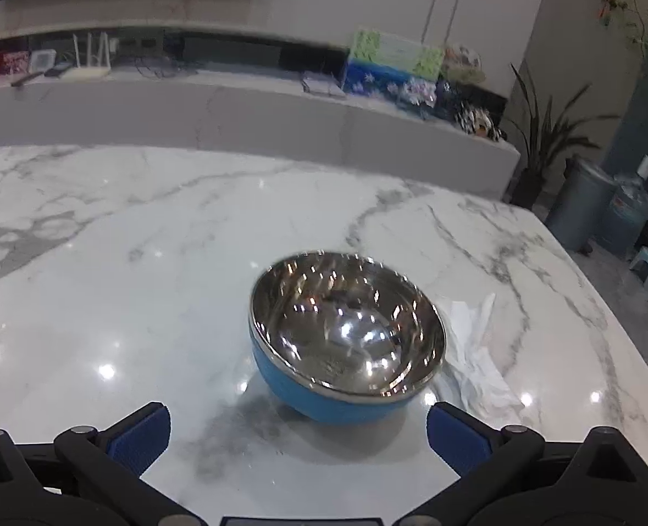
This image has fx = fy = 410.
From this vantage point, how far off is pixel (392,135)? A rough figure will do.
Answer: Approx. 157 cm
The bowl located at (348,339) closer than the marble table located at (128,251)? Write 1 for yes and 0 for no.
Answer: 1
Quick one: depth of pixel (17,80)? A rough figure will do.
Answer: Approx. 123 cm
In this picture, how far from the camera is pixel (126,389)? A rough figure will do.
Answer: Approx. 26 cm
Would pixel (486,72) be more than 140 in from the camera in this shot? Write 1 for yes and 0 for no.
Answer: 0
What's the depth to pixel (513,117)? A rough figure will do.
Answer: Approx. 182 cm
